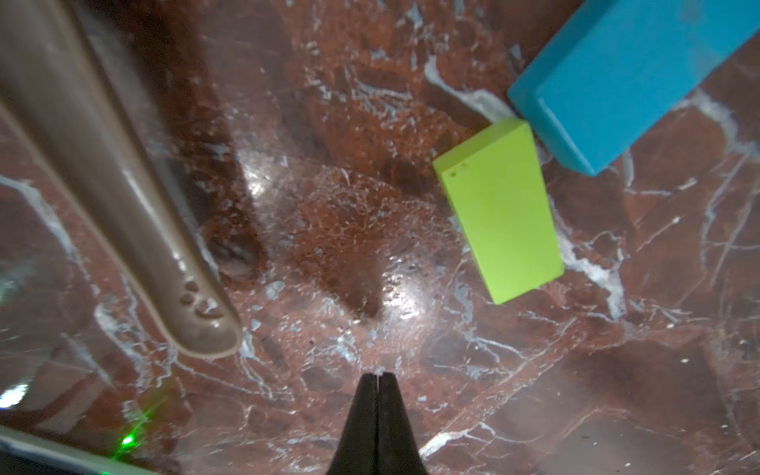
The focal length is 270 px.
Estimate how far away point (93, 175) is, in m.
0.057
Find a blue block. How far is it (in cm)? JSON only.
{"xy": [631, 53], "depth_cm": 5.8}
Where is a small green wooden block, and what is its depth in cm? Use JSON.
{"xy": [489, 170], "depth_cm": 7.0}
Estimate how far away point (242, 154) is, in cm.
7.7
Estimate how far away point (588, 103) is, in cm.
6.2
